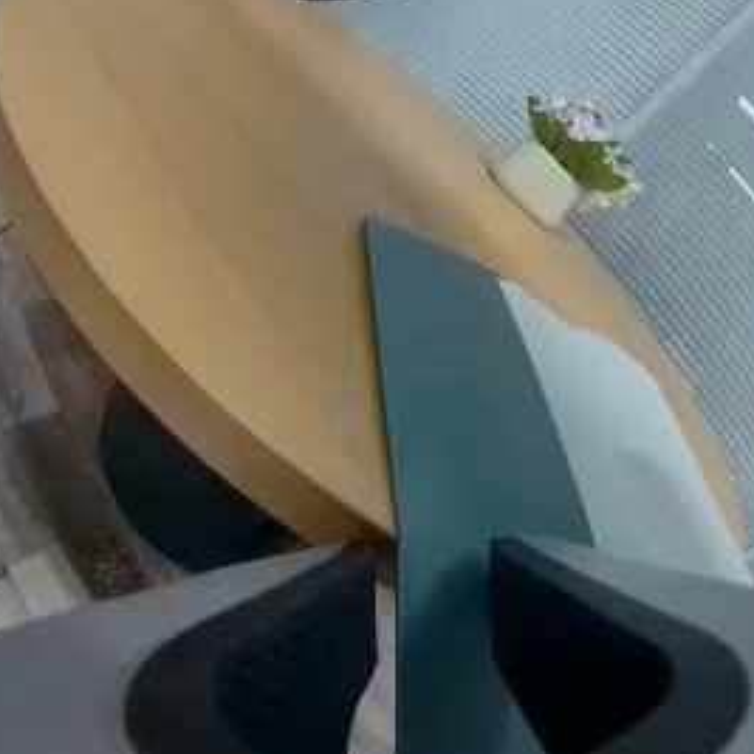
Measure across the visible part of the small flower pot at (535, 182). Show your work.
True size ≈ 10.8 cm
Edge pixels: (510, 155), (566, 211)
Size in pixels = √((566 − 510)² + (211 − 155)²) = 79 px
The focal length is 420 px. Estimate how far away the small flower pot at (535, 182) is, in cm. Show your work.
Distance = focal length × true size ÷ size in pixels = 420 × 10.8 ÷ 79 = 57.4 cm
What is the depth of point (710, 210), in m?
0.882
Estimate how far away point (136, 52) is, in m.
0.146
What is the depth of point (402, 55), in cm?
112.0
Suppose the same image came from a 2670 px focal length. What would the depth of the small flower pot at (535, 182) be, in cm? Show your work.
Distance = focal length × true size ÷ size in pixels = 2670 × 10.8 ÷ 79 = 365.0 cm
